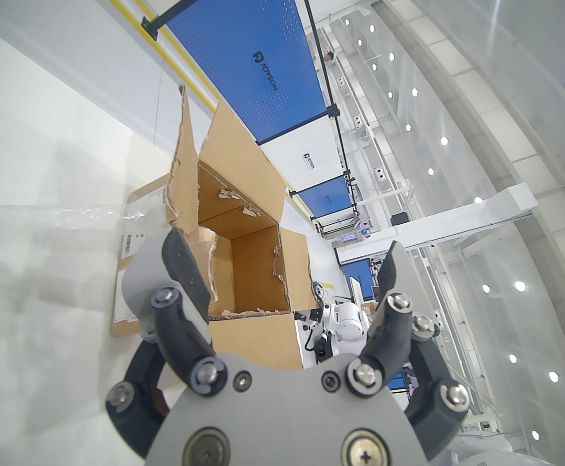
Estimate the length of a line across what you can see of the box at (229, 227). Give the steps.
Actual size ≈ 46.0 cm
Opposite edges: (127, 207), (306, 243)
Size in pixels = √((306 − 127)² + (243 − 207)²) = 183 px
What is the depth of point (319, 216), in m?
4.996
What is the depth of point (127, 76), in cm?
118.5
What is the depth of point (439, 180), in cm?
701.5
